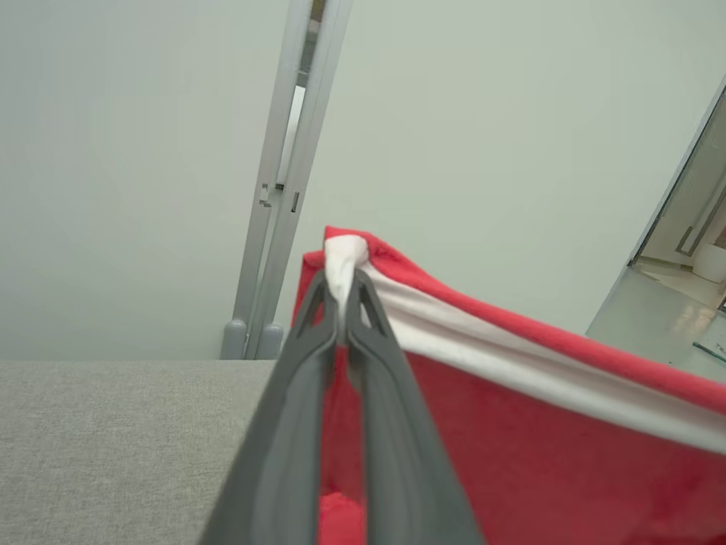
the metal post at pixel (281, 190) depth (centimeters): 60
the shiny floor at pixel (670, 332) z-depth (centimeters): 252
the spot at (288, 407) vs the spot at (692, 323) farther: spot at (692, 323)
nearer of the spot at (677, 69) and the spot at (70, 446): spot at (70, 446)
